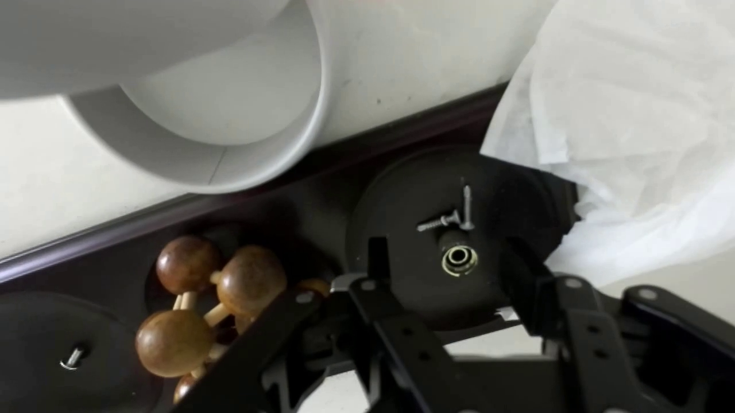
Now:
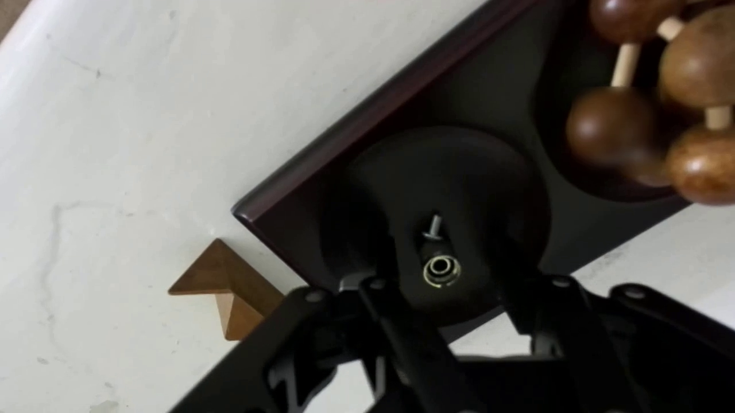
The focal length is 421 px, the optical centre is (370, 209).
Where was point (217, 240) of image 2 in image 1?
out of view
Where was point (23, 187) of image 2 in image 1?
out of view
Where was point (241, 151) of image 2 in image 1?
out of view
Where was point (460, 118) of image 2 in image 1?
[86, 291]
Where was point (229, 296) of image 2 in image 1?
out of view
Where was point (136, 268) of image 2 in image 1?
out of view
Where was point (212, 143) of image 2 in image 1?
out of view
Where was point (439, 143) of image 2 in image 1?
[69, 304]
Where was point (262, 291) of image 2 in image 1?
out of view
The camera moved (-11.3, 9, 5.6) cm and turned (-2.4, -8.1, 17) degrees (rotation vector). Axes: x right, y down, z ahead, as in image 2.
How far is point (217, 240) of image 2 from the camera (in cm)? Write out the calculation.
Same point in image 1: out of view, so can't triangulate
Depth ~ 17.6 cm
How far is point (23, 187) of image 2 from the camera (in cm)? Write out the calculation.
Same point in image 1: out of view, so can't triangulate
Depth ~ 16.1 cm
